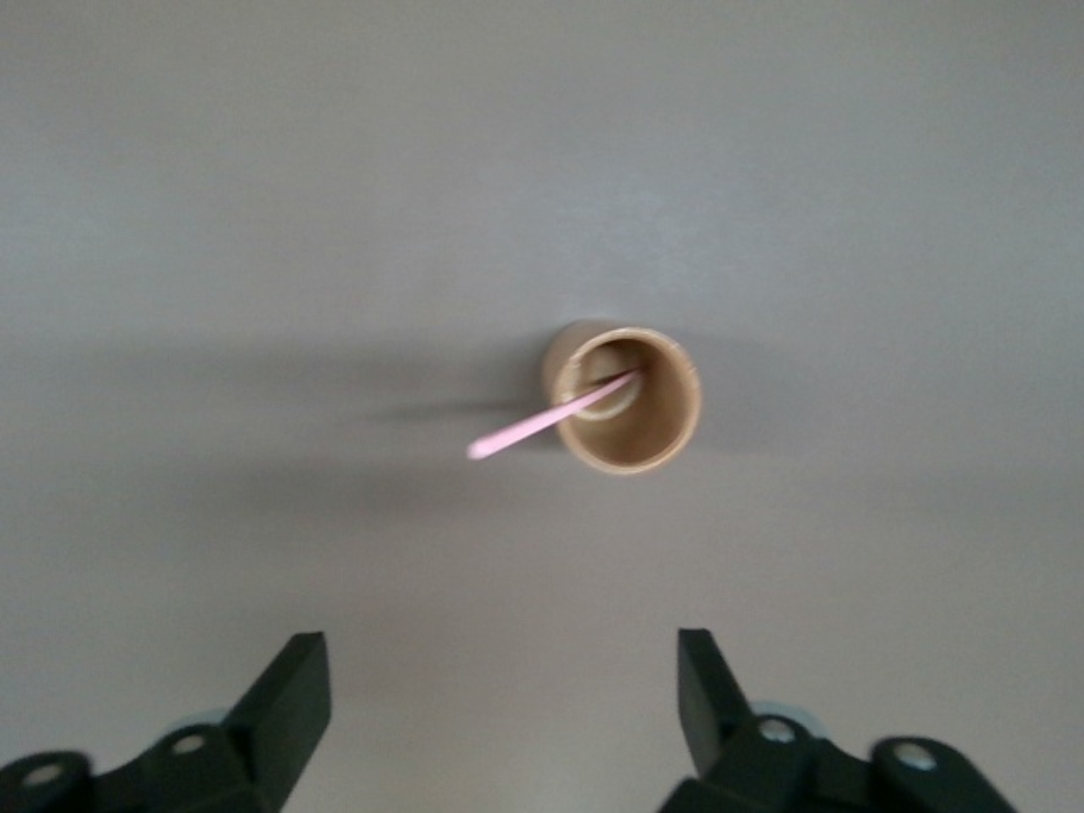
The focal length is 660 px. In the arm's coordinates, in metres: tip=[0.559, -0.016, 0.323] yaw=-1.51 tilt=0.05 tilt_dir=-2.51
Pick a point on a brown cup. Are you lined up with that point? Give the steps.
Brown cup: at (637, 427)
Where the gripper would land: (514, 422)
Gap right in the image ~ 0.079 m
Gap up in the image ~ 0.005 m
Image right, in the arm's axes = (cos(yaw), sin(yaw)) = (cos(-1.51), sin(-1.51)) = (0.061, -0.998)
Image up, in the arm's axes = (-sin(yaw), cos(yaw)) = (0.998, 0.061)
Move = gap right * image right + gap up * image up = 0.079 * (0.061, -0.998) + 0.005 * (0.998, 0.061) = (0.010, -0.079) m
Goal = tip + move = (0.559, -0.016) + (0.010, -0.079) = (0.569, -0.095) m
Distance to move = sqrt(0.010**2 + (-0.079)**2) = 0.080 m
Lined up (within 0.02 m)? 0.080 >= 0.02, so no
